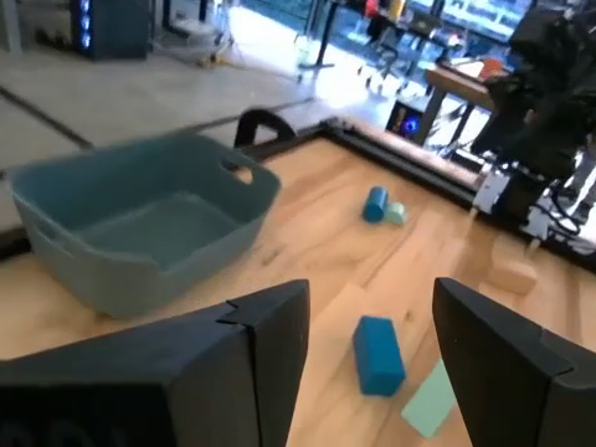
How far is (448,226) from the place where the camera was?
23.53 inches

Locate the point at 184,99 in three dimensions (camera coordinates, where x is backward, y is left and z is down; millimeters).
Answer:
(-2929, 794, -872)

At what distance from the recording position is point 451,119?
2.87 metres

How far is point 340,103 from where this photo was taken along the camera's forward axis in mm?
3814

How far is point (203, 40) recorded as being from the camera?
3.97 metres

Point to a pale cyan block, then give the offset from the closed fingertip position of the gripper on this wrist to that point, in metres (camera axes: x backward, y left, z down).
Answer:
[431, 400], offset (-0.206, -0.088, 0.123)

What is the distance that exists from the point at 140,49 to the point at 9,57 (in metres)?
0.90

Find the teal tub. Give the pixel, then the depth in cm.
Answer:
(139, 234), 41.5 cm

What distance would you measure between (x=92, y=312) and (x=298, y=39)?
5042 mm

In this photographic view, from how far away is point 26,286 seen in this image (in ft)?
1.11

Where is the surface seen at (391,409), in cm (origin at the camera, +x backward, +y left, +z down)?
(-31.8, -7.6, 15.1)

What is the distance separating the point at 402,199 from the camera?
0.63 metres

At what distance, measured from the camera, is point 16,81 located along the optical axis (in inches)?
98.90

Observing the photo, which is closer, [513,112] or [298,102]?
[513,112]

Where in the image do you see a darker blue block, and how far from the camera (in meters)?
(376, 352), 0.325 meters

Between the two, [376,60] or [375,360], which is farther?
[376,60]

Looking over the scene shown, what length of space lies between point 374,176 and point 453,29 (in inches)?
143.91

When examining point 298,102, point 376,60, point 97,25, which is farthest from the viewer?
point 376,60

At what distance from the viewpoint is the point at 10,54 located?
2.81 metres

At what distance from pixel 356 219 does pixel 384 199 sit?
0.176ft
